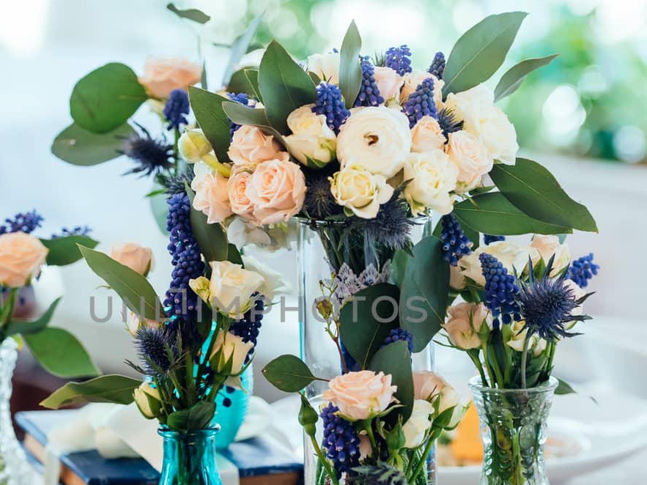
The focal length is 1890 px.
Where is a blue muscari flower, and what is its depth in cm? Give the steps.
Pixel: (181, 258)
Opposite edges: (179, 192), (182, 316)
Size in the image = √((182 - 179)² + (316 - 192)²) = 124 px
True size ≈ 8.7 cm
Depth = focal length · true size / size in the image = 1890 · 8.7 / 124 = 132.6 cm
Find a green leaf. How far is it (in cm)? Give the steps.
Pixel: (425, 291)
Opposite edges: (418, 350), (431, 237)
Size in the image = √((431 - 418)² + (350 - 237)²) = 114 px
True size ≈ 7.8 cm
Depth = focal length · true size / size in the image = 1890 · 7.8 / 114 = 129.3 cm
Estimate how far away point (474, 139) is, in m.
1.249
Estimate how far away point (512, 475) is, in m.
1.349
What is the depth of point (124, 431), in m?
1.466
